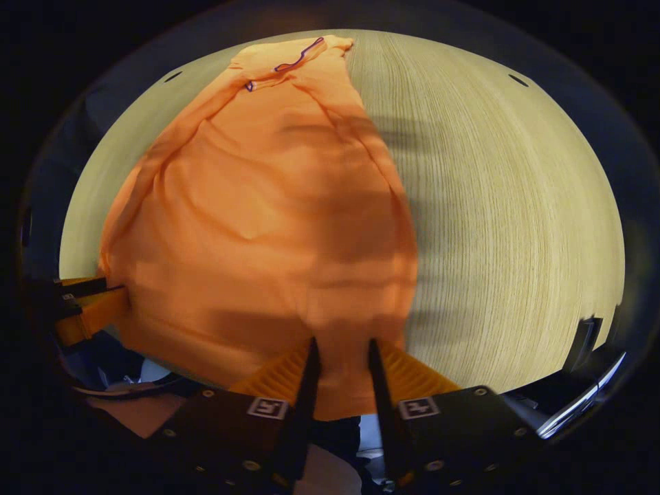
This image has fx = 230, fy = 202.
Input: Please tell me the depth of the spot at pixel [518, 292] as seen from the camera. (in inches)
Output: 4.8 inches.
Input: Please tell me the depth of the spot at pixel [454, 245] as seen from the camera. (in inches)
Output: 5.2 inches.
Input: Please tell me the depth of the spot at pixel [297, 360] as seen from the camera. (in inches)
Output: 4.2 inches.
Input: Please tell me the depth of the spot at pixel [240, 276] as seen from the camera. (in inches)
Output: 5.5 inches.
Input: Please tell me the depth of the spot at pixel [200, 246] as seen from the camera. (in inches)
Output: 5.7 inches.
